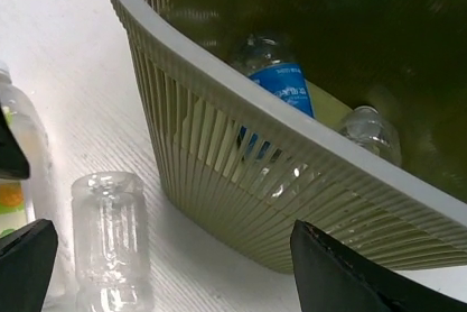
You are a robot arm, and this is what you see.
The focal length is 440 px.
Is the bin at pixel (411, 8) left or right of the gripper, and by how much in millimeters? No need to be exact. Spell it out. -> Right: one hundred seventy-five millimetres
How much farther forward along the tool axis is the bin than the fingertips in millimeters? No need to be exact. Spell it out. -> Two hundred thirty-seven millimetres
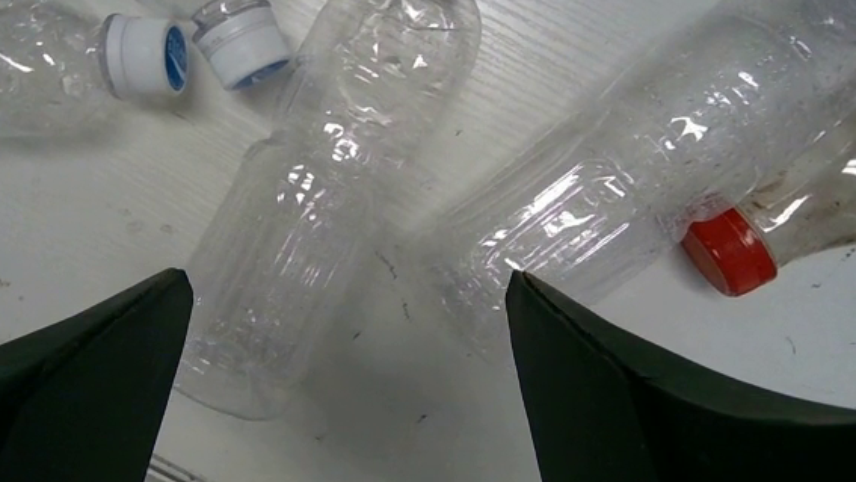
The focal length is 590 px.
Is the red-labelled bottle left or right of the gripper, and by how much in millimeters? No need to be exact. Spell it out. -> Right: one hundred sixty-seven millimetres
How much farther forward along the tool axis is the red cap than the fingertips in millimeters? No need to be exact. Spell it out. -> Fifty-two millimetres
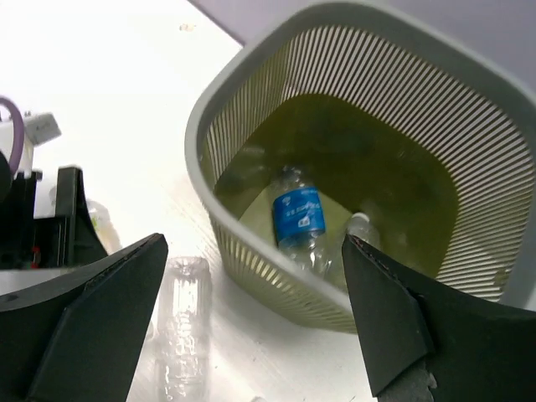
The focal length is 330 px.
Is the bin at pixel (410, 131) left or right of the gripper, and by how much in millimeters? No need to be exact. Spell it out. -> Right: one hundred sixty millimetres
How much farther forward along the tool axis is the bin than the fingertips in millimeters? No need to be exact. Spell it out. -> Two hundred six millimetres
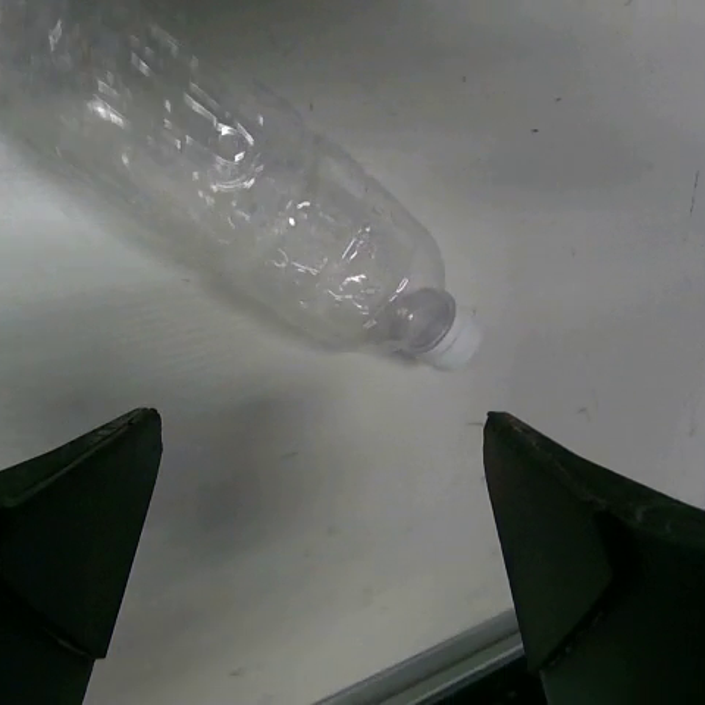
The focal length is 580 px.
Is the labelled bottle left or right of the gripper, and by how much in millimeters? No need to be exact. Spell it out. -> Left: fifty-three millimetres
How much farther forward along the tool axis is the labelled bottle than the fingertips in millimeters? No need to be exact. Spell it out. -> One hundred twenty-six millimetres
